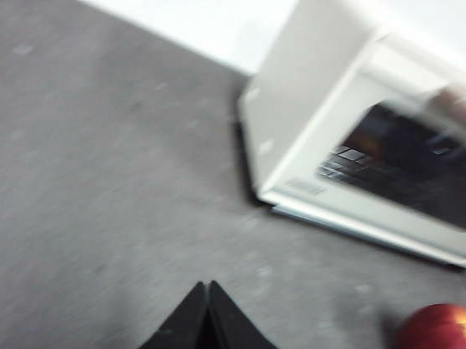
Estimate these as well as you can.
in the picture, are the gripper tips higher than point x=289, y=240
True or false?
false
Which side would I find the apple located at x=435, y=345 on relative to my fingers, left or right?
right
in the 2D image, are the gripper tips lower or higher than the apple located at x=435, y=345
higher
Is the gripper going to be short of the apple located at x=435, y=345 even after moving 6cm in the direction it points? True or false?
true
